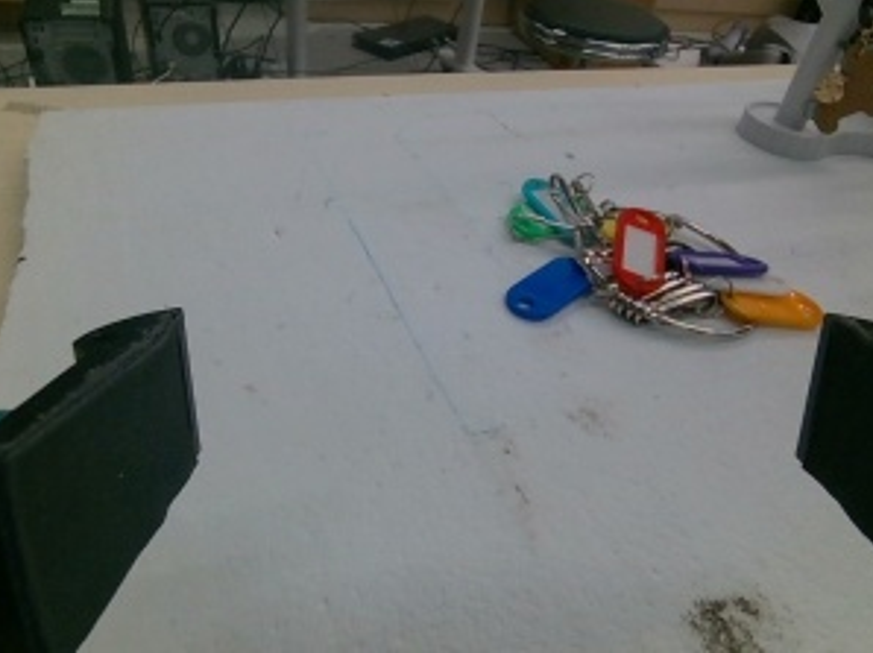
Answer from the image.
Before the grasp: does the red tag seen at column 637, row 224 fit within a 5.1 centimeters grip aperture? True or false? true
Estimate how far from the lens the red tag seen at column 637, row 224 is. From the lens, the red tag seen at column 637, row 224 is about 27.7 centimeters away.
